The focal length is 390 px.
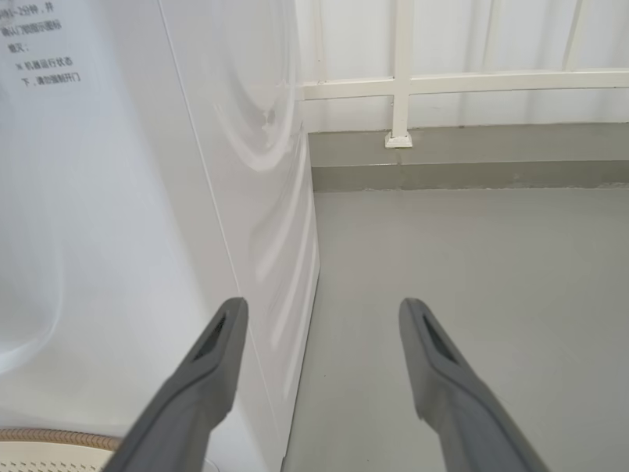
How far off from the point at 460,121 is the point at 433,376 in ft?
4.35

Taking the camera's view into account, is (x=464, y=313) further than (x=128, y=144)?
Yes

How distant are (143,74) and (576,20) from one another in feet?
3.72

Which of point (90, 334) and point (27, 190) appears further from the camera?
point (90, 334)

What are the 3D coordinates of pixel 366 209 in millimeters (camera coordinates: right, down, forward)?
(136, -66, 1016)

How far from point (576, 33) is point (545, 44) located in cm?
11.6

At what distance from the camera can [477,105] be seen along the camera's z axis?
4.054ft

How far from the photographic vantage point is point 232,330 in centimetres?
9.3

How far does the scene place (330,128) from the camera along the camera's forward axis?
1.28m

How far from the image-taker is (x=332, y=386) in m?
0.56

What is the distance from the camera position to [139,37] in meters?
0.18

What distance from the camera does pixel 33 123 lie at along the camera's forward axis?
187mm

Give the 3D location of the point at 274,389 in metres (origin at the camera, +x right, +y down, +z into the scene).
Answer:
(-0.045, 0.174, 0.415)

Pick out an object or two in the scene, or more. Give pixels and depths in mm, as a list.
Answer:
- white railing [405,84]: 1083 mm

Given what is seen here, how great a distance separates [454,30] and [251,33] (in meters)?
0.95

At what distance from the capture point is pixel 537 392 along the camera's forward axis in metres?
0.53

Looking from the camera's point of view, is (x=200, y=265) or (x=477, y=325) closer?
(x=200, y=265)

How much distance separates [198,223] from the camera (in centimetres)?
24.1
